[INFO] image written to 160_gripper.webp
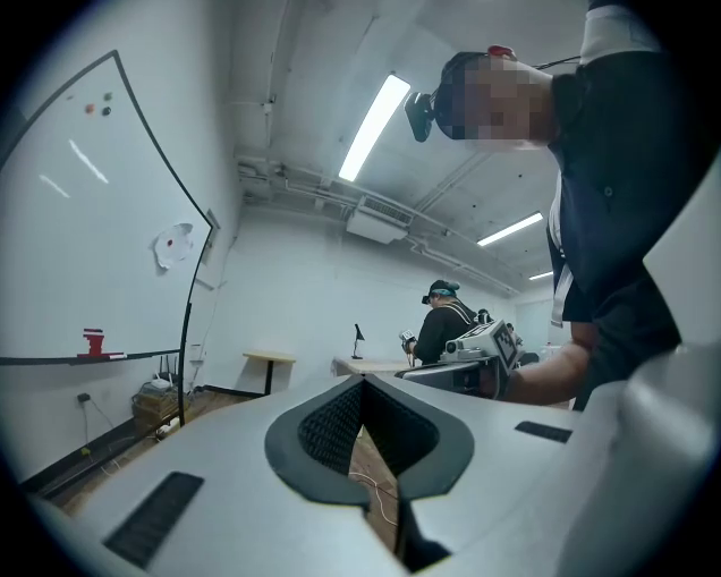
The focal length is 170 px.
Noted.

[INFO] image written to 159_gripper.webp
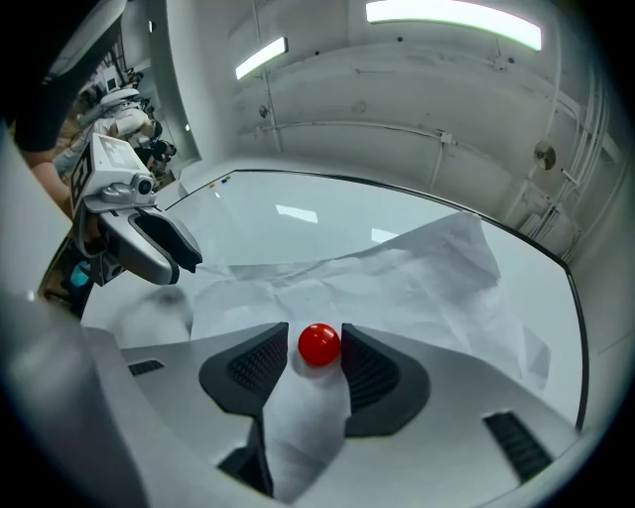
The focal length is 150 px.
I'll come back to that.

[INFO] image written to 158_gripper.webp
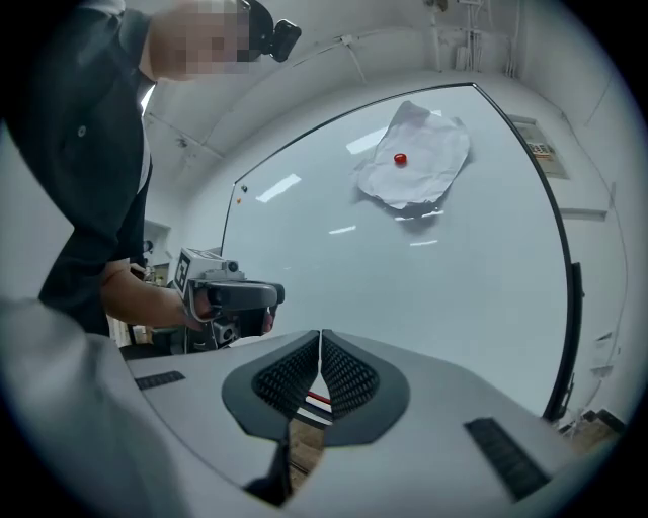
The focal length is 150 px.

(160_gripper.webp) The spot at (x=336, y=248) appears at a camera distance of 2.96 metres.
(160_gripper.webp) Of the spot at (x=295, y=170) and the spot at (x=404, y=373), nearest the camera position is the spot at (x=404, y=373).
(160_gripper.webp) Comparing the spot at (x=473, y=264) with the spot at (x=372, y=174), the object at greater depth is the spot at (x=473, y=264).
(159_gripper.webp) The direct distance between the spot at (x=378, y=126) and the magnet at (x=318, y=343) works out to 1.77 metres.
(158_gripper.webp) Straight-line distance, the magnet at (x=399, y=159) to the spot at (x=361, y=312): 0.36 metres.
